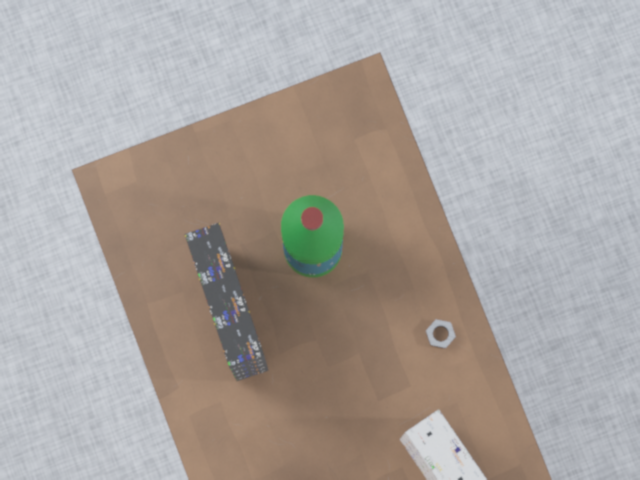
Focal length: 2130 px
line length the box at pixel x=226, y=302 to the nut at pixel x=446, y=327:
0.41m
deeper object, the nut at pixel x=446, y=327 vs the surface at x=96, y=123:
the surface at x=96, y=123
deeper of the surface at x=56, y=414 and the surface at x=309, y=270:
the surface at x=56, y=414
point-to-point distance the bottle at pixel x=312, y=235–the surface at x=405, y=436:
0.32m
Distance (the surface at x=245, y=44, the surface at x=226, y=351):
1.33m
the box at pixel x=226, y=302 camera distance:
2.91m
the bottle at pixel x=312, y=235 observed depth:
2.92m
